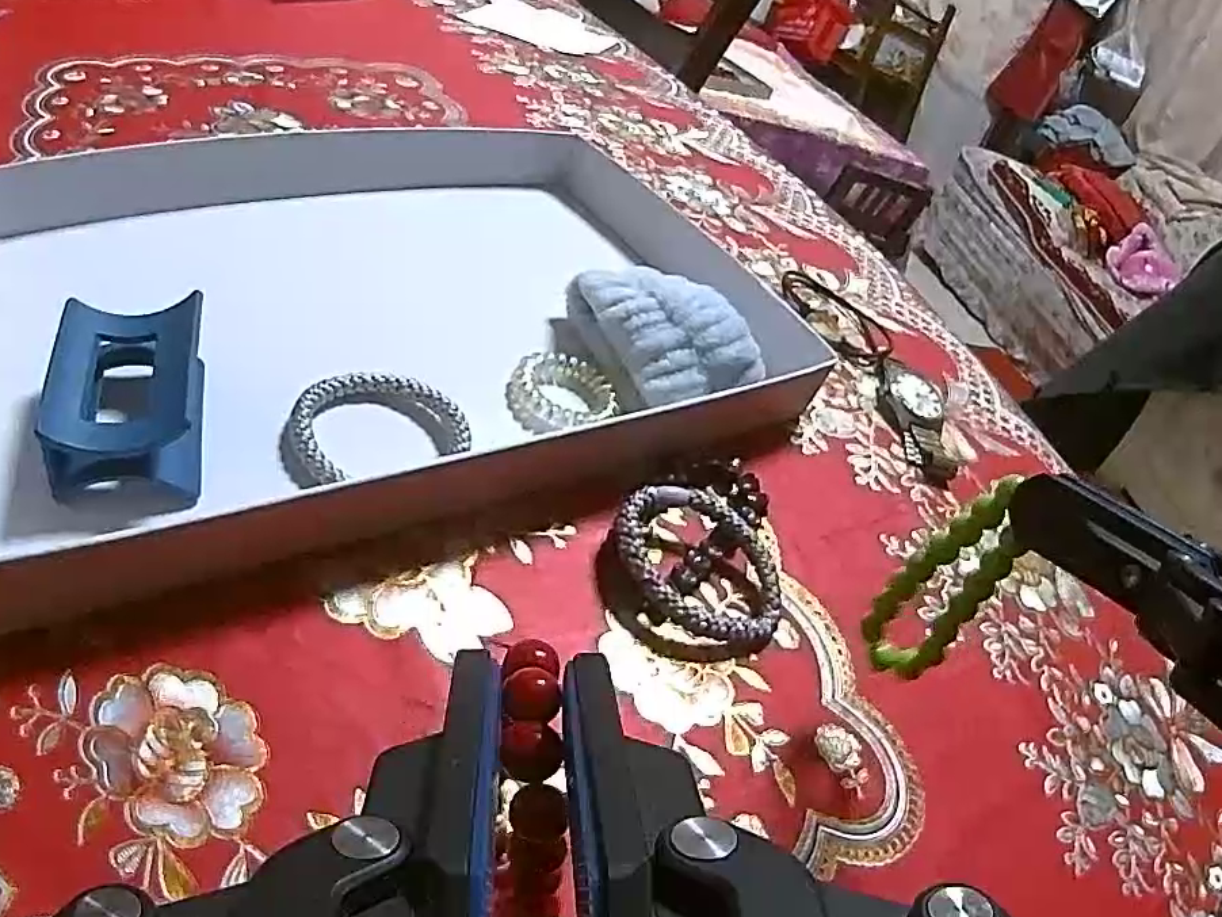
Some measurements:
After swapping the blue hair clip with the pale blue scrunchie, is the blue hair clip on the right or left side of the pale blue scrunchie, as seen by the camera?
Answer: right
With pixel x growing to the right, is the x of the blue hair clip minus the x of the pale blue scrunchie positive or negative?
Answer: negative
